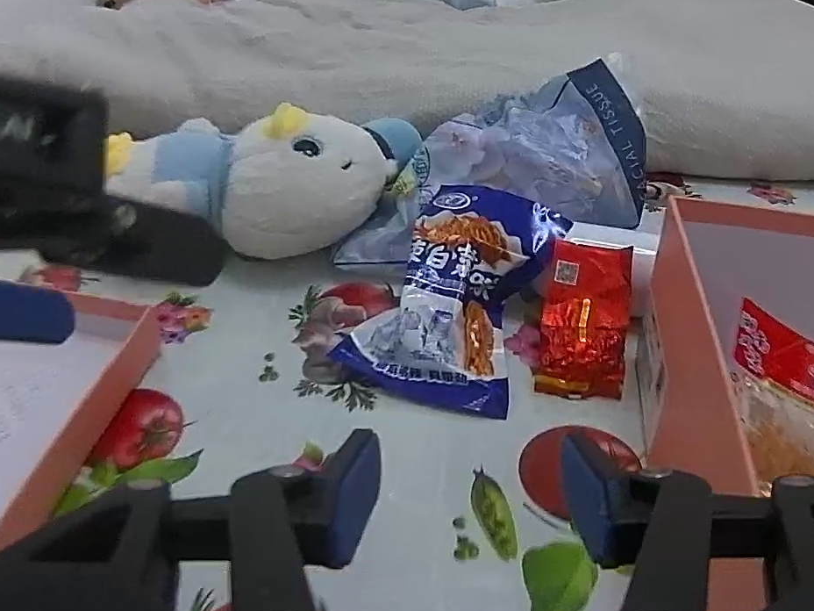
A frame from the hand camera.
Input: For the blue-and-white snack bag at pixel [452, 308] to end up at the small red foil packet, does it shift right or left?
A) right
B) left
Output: A
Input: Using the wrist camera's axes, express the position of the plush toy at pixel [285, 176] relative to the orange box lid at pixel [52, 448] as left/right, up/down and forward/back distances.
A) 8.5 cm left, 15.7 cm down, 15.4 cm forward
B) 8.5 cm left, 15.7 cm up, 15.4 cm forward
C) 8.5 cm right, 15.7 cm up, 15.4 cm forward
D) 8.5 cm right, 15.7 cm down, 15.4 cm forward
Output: C
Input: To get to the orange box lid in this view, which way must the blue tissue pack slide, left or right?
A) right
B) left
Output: B
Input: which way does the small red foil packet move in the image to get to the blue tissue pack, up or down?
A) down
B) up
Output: B
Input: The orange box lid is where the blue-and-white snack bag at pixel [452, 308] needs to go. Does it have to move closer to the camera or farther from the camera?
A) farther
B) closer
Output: B
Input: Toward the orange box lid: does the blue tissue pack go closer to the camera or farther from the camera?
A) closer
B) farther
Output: A
